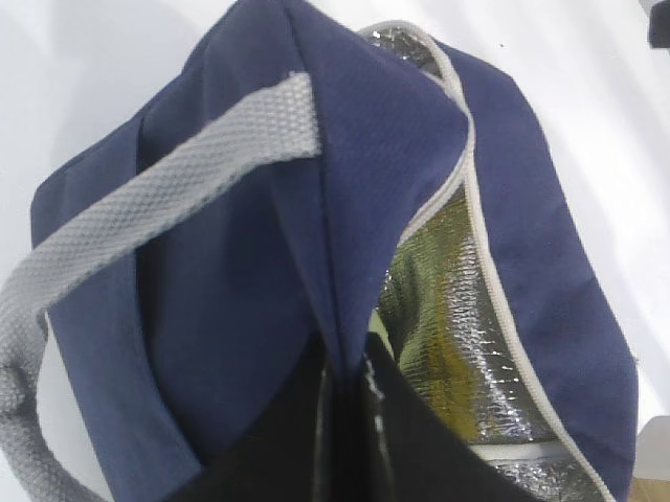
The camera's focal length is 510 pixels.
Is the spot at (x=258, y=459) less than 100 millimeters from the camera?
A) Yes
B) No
A
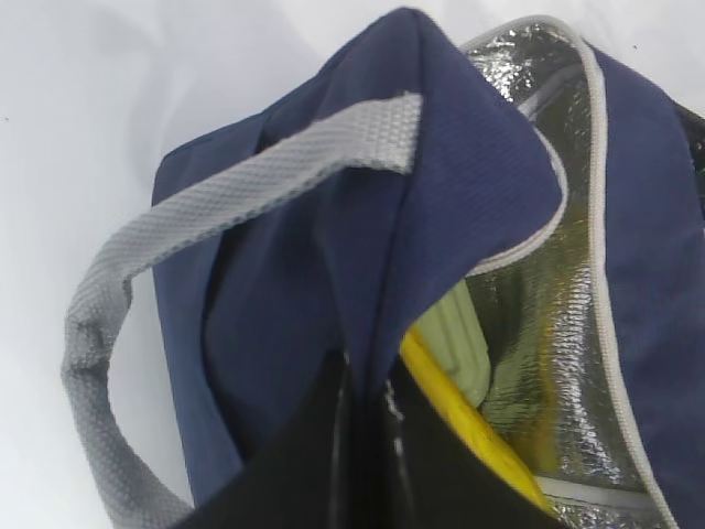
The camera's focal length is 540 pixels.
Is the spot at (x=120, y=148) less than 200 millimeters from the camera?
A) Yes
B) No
B
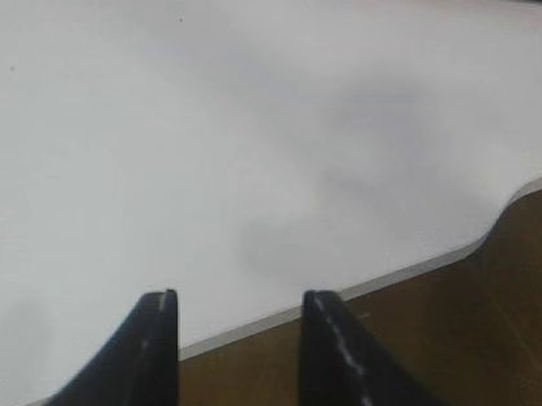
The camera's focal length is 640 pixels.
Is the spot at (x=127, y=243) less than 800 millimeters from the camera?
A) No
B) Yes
B
